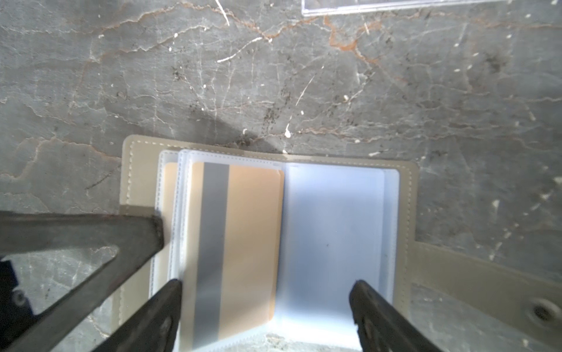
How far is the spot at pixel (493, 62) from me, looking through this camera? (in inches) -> about 4.2 in
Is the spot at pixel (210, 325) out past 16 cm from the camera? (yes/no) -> no
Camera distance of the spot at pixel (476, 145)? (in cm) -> about 10.8 cm
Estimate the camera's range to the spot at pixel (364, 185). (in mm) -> about 115 mm
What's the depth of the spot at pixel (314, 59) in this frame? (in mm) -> about 122 mm
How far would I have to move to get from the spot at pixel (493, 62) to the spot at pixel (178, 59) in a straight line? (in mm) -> about 189 mm
